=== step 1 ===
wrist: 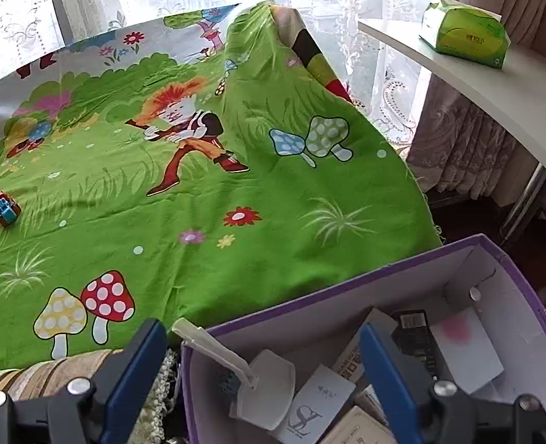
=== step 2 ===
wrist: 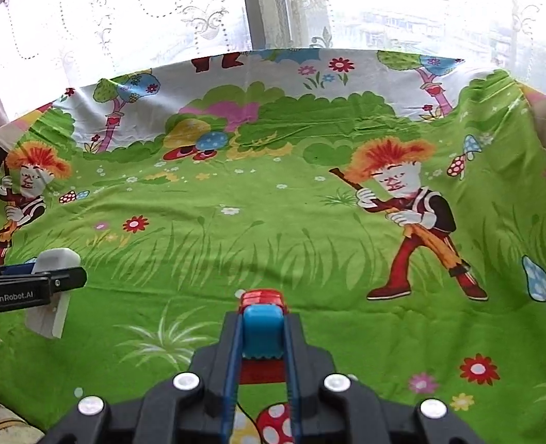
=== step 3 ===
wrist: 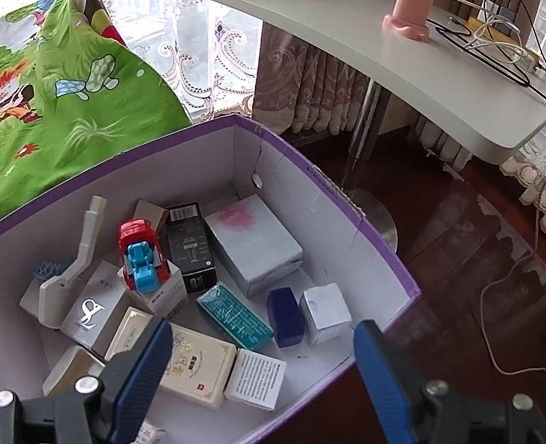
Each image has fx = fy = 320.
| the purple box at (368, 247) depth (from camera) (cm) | 24.0 |
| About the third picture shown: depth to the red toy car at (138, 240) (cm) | 22.9 |
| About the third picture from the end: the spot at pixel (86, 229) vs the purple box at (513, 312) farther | spot at pixel (86, 229) |
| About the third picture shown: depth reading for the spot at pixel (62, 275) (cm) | 24.5 |
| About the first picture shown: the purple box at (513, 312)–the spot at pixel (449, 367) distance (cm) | 8.7 |
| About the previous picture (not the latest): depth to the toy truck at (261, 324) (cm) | 11.6 |
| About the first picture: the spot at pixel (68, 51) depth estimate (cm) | 50.3 |
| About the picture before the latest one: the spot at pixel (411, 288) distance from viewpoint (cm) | 25.9 |
